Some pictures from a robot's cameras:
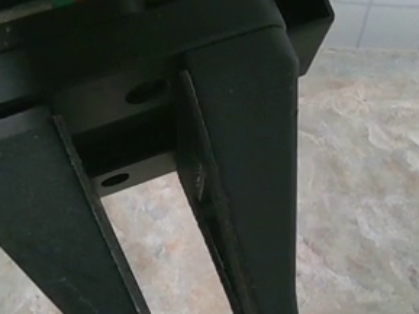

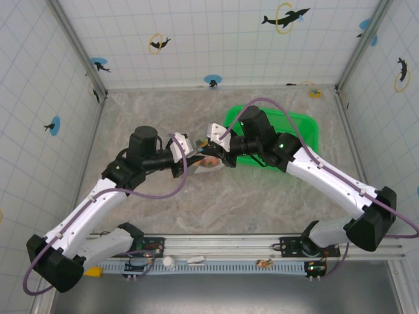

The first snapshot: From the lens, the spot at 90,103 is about 10 cm away.
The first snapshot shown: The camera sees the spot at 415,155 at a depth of 55 cm.
